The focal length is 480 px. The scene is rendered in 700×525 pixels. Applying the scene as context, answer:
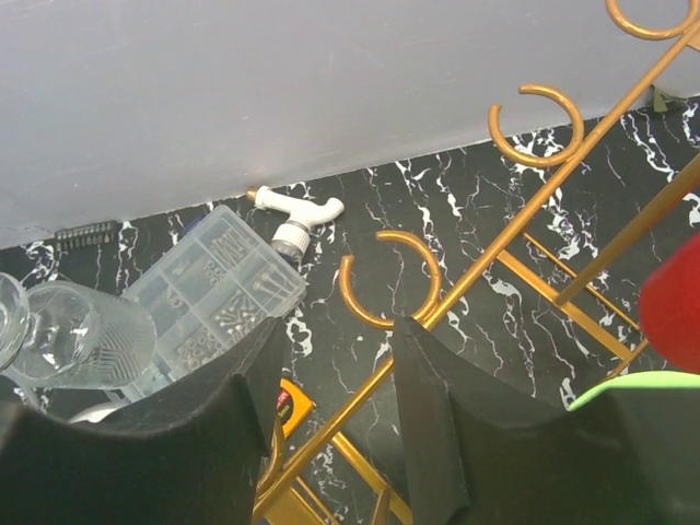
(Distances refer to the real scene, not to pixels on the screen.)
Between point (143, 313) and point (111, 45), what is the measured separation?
203 mm

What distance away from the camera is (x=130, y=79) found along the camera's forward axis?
0.383 m

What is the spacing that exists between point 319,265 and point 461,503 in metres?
0.452

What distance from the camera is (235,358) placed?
10.7cm

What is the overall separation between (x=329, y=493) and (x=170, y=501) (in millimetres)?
425

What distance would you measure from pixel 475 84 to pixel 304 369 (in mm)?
336

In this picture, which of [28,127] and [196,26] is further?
[28,127]

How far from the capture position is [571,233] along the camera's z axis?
0.507 meters

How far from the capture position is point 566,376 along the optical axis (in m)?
0.460

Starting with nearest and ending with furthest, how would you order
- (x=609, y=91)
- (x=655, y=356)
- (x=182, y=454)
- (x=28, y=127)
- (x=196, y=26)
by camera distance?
(x=182, y=454)
(x=196, y=26)
(x=28, y=127)
(x=655, y=356)
(x=609, y=91)

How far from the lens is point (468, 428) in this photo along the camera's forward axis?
0.234 feet

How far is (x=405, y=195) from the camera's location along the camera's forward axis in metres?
0.541

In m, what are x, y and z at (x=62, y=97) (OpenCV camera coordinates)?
(-0.236, -0.135, 0.384)

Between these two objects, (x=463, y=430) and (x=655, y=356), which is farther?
(x=655, y=356)

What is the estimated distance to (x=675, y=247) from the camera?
490 millimetres

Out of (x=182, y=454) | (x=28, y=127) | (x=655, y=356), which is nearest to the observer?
(x=182, y=454)

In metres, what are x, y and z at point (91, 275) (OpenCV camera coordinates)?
(-0.303, 0.015, 0.547)

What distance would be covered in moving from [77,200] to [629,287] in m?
0.591

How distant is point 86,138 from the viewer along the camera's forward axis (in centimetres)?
43.1

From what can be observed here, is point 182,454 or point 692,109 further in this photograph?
point 692,109

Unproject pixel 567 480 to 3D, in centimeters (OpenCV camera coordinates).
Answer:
(2.1, 2.1, 4.5)

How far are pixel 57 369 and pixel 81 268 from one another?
1.020 ft

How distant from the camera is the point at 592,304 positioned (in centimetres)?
48.0
